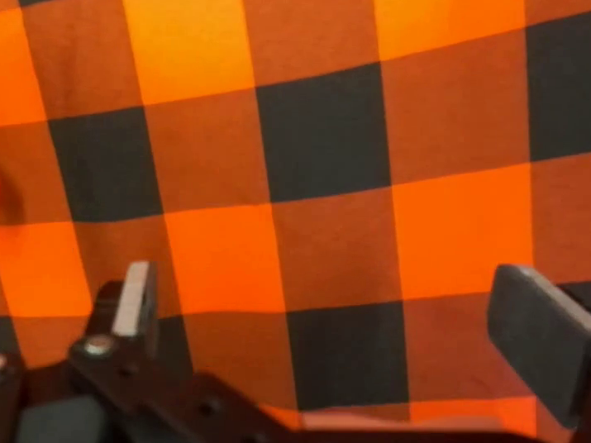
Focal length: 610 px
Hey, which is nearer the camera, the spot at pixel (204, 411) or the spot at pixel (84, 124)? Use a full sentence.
Of the spot at pixel (204, 411) and the spot at pixel (84, 124), the one in front from the camera's view is the spot at pixel (204, 411).
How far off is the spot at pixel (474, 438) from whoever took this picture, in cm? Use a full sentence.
Seen from the camera, the spot at pixel (474, 438) lies at a depth of 10.0 centimeters.
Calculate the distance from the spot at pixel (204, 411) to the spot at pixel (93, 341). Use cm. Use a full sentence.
The straight-line distance between the spot at pixel (204, 411) and the spot at pixel (93, 341) is 3.3 centimeters.
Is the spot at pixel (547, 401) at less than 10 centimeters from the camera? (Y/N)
N
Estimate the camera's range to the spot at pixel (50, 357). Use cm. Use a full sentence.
Along the camera's viewing axis, the spot at pixel (50, 357) is 25.5 centimeters out.
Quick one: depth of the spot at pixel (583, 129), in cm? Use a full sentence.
The spot at pixel (583, 129) has a depth from the camera of 19.4 centimeters.
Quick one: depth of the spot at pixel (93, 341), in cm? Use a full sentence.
The picture puts the spot at pixel (93, 341) at a depth of 11.2 centimeters.
